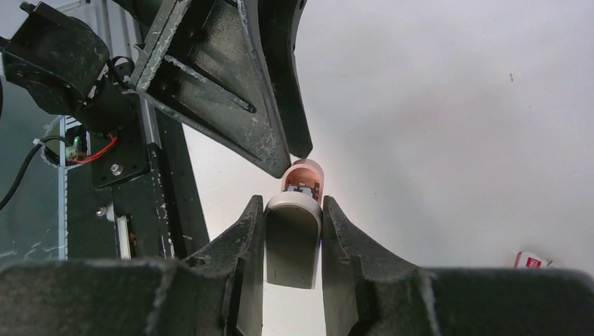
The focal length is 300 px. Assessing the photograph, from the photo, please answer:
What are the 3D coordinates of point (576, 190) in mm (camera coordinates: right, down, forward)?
(288, 23, 311)

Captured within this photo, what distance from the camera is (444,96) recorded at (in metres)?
0.378

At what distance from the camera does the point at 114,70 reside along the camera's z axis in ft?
1.205

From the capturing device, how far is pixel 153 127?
407 millimetres

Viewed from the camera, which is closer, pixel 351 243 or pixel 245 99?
pixel 351 243

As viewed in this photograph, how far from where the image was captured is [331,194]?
0.340 meters

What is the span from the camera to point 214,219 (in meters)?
0.341

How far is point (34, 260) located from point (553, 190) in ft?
1.881

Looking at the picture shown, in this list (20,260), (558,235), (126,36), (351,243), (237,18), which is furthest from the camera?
(126,36)

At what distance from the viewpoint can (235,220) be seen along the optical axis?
33.8 centimetres

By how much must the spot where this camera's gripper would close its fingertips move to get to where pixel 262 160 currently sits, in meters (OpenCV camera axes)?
(-0.017, -0.021, 0.007)

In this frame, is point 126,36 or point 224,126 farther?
point 126,36

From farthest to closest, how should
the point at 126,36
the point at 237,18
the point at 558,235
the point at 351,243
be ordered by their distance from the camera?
the point at 126,36
the point at 558,235
the point at 237,18
the point at 351,243

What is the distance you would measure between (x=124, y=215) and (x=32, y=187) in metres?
0.142

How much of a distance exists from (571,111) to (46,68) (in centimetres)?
56.4

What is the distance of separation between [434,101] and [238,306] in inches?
15.06

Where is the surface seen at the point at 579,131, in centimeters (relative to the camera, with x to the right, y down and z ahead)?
(31.8, -4.2, 33.8)

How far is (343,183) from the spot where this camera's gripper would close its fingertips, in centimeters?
20.0

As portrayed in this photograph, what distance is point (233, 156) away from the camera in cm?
37.4

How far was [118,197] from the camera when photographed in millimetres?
363

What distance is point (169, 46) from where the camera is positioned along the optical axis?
0.139 m

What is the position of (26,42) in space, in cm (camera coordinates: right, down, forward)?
(-25.4, -11.7, 27.8)

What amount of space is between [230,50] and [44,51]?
0.255 m

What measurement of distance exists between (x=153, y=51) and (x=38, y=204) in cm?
35.8

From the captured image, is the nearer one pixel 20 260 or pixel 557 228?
pixel 557 228

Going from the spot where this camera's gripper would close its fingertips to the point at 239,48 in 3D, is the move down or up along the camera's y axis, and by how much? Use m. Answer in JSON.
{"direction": "up", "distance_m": 0.075}

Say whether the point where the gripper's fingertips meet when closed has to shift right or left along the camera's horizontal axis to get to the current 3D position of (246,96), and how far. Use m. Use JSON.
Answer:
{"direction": "left", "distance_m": 0.025}
